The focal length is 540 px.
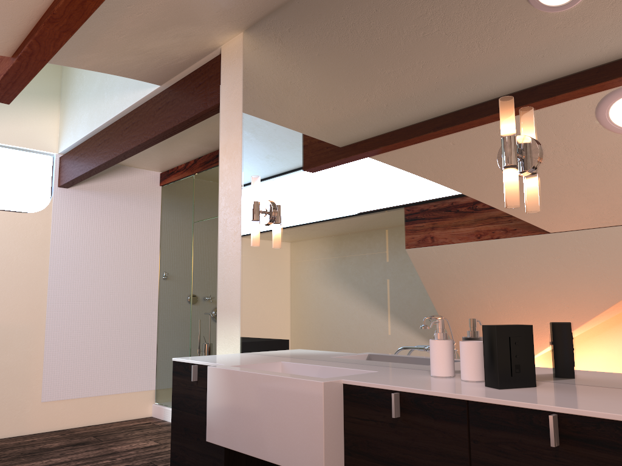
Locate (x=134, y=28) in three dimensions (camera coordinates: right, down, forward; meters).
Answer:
(-0.76, -0.98, 2.32)

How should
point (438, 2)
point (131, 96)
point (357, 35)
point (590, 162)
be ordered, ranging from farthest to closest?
point (131, 96)
point (357, 35)
point (438, 2)
point (590, 162)

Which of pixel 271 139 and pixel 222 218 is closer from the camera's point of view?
pixel 271 139

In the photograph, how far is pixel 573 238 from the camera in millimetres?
1480

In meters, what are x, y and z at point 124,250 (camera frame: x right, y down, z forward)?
(-1.85, -0.04, 5.34)

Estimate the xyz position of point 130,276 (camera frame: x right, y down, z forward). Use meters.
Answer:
(-1.80, 0.22, 5.37)

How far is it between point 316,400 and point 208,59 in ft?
7.71

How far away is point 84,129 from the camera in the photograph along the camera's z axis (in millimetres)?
4558

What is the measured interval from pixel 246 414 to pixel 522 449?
0.92 metres

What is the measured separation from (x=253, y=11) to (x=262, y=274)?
127 cm

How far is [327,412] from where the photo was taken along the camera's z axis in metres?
1.54

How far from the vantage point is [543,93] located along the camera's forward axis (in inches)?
62.5

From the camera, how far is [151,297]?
5494mm

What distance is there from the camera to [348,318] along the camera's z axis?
2.09 m

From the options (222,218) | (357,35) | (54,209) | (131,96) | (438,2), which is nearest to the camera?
(438,2)

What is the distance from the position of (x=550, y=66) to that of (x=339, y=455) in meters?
1.30

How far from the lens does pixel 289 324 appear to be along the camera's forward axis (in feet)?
7.69

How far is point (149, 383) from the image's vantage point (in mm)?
5414

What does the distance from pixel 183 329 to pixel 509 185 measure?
13.4ft

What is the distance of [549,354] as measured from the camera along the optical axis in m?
1.51

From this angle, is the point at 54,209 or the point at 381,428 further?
the point at 54,209

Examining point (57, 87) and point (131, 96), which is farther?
point (57, 87)

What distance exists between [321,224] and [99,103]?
294 cm
